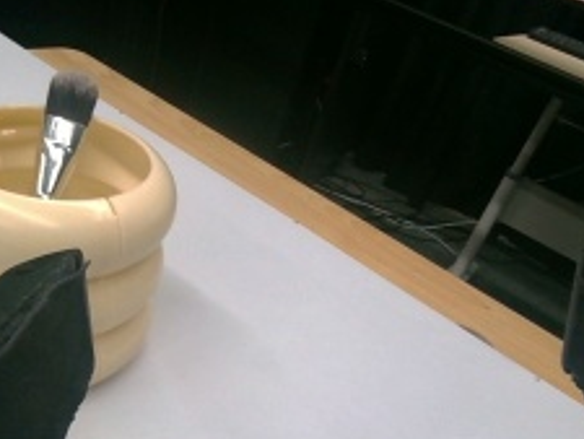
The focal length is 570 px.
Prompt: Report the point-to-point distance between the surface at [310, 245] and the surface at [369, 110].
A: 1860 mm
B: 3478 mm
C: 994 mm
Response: A

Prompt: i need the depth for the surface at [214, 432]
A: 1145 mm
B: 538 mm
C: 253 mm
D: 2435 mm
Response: C

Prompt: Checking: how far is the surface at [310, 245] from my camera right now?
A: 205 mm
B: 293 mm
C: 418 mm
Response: C

